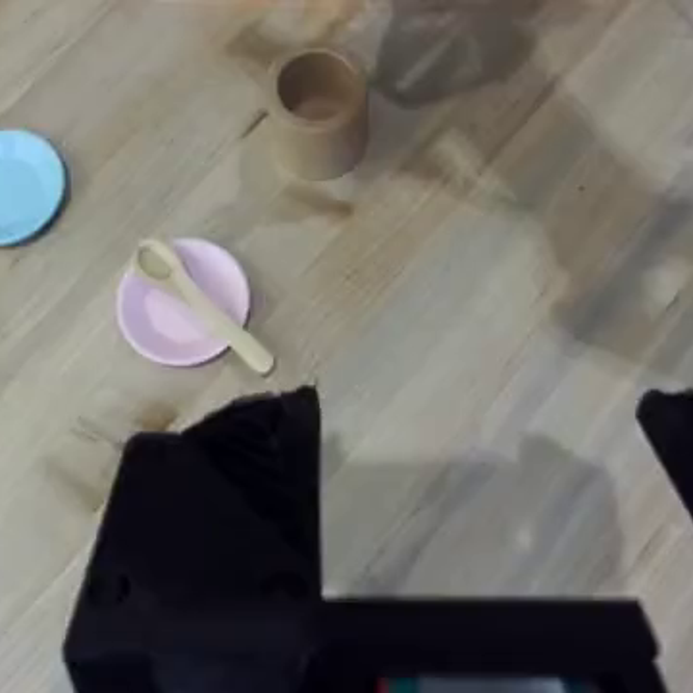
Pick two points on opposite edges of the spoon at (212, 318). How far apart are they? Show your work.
Actual size ≈ 11.2 cm
Endpoints: (139, 245), (267, 373)
Apparent size = √((267 - 139)² + (373 - 245)²) = 181 px
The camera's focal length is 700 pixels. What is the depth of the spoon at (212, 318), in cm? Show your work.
Distance from the camera = focal length × actual size / apparent size = 700 × 11.2 / 181 = 43.3 cm
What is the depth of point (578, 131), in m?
0.445
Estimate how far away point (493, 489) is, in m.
0.395
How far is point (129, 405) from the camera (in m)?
0.414
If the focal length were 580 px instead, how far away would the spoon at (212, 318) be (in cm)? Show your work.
Distance from the camera = focal length × actual size / apparent size = 580 × 11.2 / 181 = 35.9 cm
